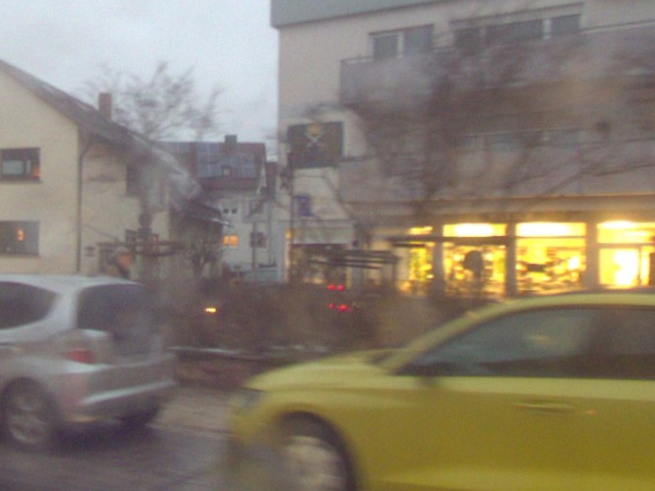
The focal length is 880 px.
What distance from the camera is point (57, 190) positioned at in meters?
30.8

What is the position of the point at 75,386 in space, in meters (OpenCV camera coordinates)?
(-2.02, 1.11, 6.92)

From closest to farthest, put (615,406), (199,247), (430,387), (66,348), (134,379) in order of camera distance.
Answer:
(615,406), (430,387), (66,348), (134,379), (199,247)

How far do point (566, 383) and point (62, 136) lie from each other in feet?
93.3

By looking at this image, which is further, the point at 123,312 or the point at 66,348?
the point at 123,312

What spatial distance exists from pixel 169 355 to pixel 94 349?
844 mm

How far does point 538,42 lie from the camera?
11.3 meters

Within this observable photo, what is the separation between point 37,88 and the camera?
33.7 m

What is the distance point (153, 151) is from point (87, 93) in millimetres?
1465

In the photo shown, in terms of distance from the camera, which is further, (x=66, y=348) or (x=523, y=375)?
(x=66, y=348)

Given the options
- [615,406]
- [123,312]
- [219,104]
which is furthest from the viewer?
[219,104]

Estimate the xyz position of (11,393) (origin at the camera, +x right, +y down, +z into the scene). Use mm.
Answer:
(-2696, 1248, 7232)

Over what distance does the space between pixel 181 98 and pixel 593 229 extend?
15.5 metres

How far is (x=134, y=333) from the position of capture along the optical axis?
7555 mm

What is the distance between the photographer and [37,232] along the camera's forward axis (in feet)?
102

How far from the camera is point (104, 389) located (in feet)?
23.4

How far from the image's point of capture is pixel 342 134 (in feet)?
92.0

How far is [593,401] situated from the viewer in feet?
15.7

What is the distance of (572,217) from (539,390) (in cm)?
2142

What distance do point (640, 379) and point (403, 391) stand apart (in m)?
1.19

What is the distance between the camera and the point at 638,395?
4.73 m

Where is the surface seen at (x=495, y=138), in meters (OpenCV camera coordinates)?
(1.79, -1.17, 10.68)

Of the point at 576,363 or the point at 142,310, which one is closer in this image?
the point at 576,363
